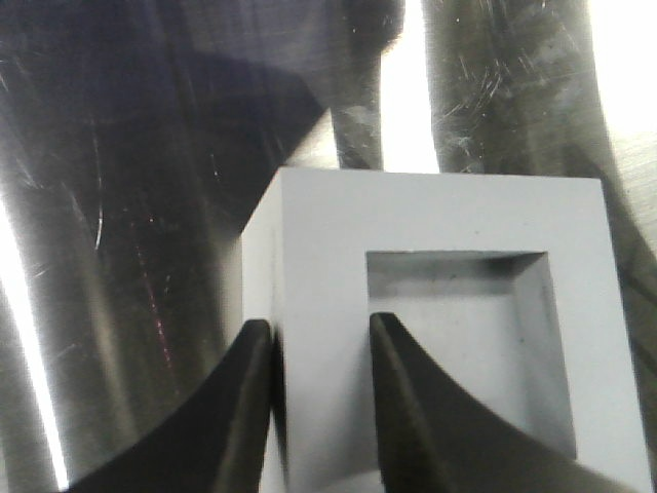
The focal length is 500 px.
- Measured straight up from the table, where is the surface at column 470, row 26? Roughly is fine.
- 0 millimetres
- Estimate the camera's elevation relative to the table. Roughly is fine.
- 197 millimetres
